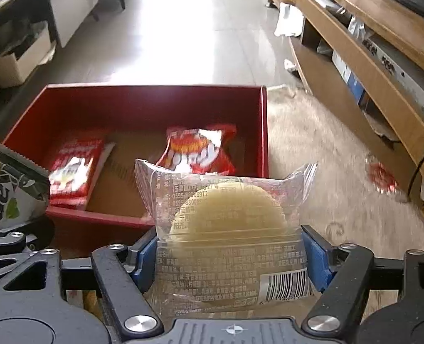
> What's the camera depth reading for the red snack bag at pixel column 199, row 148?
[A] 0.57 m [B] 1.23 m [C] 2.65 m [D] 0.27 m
D
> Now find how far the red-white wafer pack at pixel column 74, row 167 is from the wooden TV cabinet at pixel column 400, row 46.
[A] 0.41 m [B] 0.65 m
A
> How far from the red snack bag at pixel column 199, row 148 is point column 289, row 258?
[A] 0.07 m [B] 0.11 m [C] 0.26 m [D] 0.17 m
D
